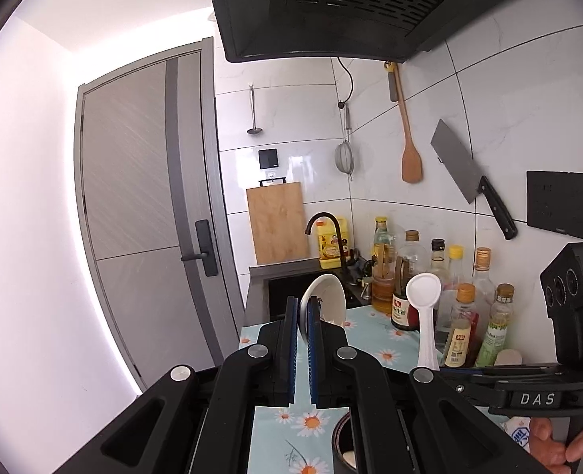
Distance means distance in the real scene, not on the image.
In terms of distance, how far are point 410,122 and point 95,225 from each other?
1.550m

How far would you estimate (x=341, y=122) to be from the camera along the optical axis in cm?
110.5

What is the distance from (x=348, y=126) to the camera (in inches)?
40.23

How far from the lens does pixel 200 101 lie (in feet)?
3.416

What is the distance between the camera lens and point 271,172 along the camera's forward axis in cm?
112.7

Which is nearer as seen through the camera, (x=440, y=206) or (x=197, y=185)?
(x=440, y=206)

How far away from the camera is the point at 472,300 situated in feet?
1.083

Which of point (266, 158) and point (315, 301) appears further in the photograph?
point (266, 158)

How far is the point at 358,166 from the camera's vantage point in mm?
1009

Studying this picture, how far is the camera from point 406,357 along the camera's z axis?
1.542 feet

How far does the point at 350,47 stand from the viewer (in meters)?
0.437

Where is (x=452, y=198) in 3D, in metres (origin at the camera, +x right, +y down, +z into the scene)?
(0.361, -0.090, 0.467)

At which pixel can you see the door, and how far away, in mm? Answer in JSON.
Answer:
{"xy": [143, 200], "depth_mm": 1108}

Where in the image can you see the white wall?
[35,216]

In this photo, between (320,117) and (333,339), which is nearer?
(333,339)

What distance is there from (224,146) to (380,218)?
2.554 feet

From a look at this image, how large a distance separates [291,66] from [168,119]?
0.674m

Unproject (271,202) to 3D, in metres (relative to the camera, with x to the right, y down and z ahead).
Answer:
(-0.093, -0.160, 1.136)

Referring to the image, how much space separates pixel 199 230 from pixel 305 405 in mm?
959
